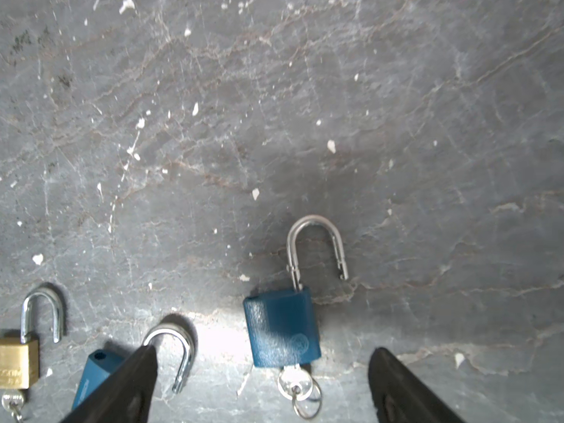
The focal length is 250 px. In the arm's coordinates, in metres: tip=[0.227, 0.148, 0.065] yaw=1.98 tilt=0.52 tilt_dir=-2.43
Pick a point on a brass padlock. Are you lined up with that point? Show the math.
Brass padlock: at (10, 363)
Going straight down, the gripper lands at: (274, 315)
Offset right in the picture: about -0.174 m
Offset up in the picture: about -0.040 m
Picture right, in the arm's axes = (cos(yaw), sin(yaw)) = (cos(1.98), sin(1.98)) = (-0.398, 0.917)
Picture up, in the arm's axes = (-sin(yaw), cos(yaw)) = (-0.917, -0.398)
Move = offset right * picture right + offset up * picture up = -0.174 * (-0.398, 0.917) + (-0.040) * (-0.917, -0.398) = (0.106, -0.144) m
Goal = tip + move = (0.227, 0.148) + (0.106, -0.144) = (0.333, 0.004) m
Distance to move = sqrt(0.106^2 + (-0.144)^2) = 0.179 m
Lined up (within 0.02 m)? 0.179 >= 0.02, so no
